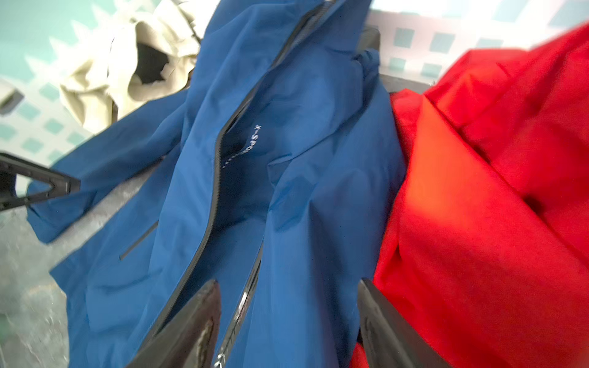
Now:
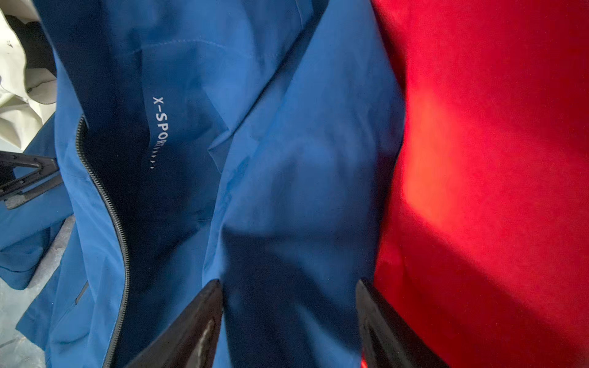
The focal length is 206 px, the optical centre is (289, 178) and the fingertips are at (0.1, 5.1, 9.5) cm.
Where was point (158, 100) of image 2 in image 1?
[257, 127]
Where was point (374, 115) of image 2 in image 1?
[390, 167]
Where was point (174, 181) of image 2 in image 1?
[233, 180]
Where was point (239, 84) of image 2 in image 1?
[312, 132]
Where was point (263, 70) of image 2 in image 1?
[330, 129]
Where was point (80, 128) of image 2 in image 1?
[223, 133]
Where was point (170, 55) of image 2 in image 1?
[281, 108]
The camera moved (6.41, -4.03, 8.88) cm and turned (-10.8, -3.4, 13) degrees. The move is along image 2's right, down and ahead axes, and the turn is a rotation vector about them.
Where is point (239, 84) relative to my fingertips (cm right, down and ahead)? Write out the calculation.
Same point in image 1: (312, 132)
Lens distortion: small
Without the rotation = (312, 132) rotated by (10.8, 3.4, -13) degrees = (310, 83)
Parallax in x = 310 - 239 = 71 px
Pixels from centre = 310 - 289 = 21 px
Depth = (focal length · move right - pixels from centre · move ahead) / parallax = (206 · 6.41 - 21 · 8.88) / 71 = (1320.46 - 186.48) / 71 = 1133.98 / 71 = 16.0 cm
Right of the camera ≈ -3.9 cm
Down from the camera ≈ -6.8 cm
From the fingertips = (right, down, depth) - fingertips = (-3.9, -6.8, 16.0) - (0.1, 5.1, 9.5) = (-4.0, -11.9, 6.5) cm
Between the fingers? no
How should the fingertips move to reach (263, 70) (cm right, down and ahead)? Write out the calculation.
Same point in image 1: (330, 129)
Lens distortion: small
Without the rotation = (330, 129) rotated by (10.8, 3.4, -13) degrees = (328, 75)
Parallax in x = 328 - 263 = 65 px
Pixels from centre = 328 - 289 = 39 px
Depth = (focal length · move right - pixels from centre · move ahead) / parallax = (206 · 6.41 - 39 · 8.88) / 65 = (1320.46 - 346.32) / 65 = 974.14 / 65 = 15.0 cm
Right of the camera ≈ -1.9 cm
Down from the camera ≈ -7.3 cm
From the fingertips = (right, down, depth) - fingertips = (-1.9, -7.3, 15.0) - (0.1, 5.1, 9.5) = (-2.0, -12.4, 5.5) cm
Between the fingers? no
